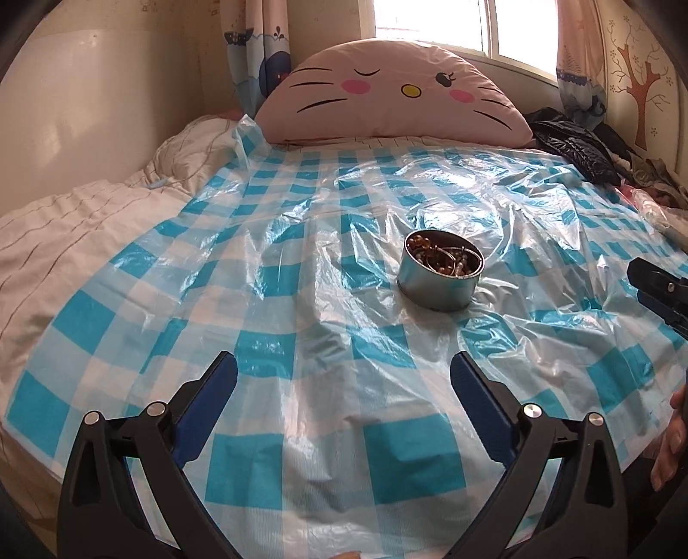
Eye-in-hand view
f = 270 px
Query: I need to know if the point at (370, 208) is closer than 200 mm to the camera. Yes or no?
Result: No
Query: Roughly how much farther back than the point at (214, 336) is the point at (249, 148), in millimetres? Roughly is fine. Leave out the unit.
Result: 452
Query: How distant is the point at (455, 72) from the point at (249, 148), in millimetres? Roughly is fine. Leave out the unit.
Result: 816
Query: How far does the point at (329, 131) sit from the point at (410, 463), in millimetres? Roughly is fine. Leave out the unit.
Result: 958
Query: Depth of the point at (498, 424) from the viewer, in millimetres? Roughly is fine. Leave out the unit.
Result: 64
